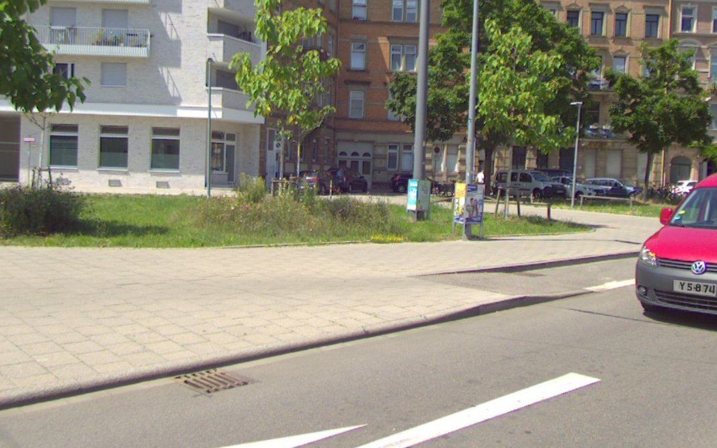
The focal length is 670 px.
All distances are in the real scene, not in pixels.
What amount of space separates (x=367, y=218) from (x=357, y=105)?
122ft

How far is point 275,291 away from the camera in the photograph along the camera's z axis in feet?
26.0

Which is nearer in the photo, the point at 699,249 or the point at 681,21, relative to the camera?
the point at 699,249

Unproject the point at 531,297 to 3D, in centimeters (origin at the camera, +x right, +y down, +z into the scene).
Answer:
(223, 91, 912)

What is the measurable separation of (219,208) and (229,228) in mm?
973

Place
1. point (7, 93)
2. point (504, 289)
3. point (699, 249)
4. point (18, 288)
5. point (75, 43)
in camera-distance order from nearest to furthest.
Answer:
point (18, 288) < point (699, 249) < point (504, 289) < point (7, 93) < point (75, 43)

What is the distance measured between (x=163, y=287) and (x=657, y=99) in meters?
36.6

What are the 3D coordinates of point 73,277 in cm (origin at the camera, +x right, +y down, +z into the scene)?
(-344, 63, 774)

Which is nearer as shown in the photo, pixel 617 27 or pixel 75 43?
pixel 75 43

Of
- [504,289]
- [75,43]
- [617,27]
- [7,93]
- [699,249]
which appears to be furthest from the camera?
[617,27]

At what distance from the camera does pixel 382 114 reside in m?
51.6

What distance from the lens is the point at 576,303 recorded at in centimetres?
899

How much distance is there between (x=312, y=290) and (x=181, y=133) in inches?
1143

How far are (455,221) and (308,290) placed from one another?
844cm

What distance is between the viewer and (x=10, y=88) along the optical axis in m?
11.5

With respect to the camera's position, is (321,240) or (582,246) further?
(582,246)

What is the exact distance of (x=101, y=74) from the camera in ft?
112

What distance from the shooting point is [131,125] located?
114ft

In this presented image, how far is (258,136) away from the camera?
38499mm

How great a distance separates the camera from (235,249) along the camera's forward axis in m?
11.1

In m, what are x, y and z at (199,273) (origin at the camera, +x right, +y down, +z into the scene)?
(-2.12, 0.64, 8.73)

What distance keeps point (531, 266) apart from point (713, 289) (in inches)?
193

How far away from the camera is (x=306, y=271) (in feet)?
31.5
